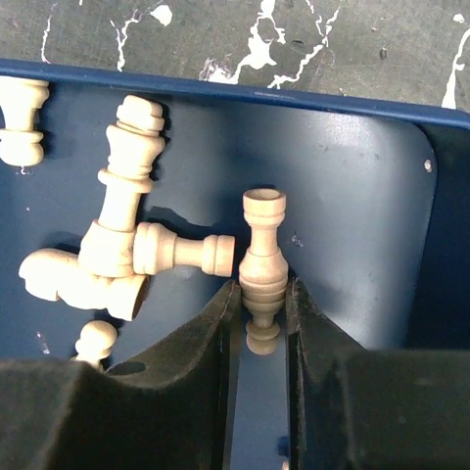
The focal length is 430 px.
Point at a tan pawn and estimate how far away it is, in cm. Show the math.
Position in the image: (262, 266)
Endpoints: (239, 271), (287, 271)
Size in the image = 287 - 239 = 48 px
Actual size ~ 1.6 cm
Depth = focal length * actual size / size in the image = 430 * 1.6 / 48 = 14.3 cm
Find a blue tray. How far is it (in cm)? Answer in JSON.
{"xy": [404, 181], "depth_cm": 14.4}
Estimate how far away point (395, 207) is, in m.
0.146
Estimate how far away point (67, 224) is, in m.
0.143
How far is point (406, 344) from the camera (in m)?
0.160
